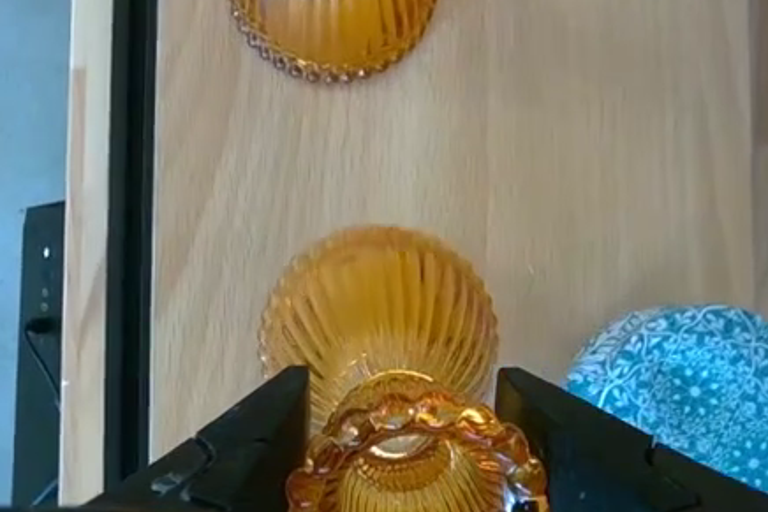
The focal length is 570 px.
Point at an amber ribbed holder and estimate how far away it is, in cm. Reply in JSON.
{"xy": [330, 30], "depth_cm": 16.9}
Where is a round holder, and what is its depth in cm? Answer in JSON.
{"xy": [698, 372], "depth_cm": 13.6}
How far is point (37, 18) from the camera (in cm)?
106.4
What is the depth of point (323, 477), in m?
0.082
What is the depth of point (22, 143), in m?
1.054
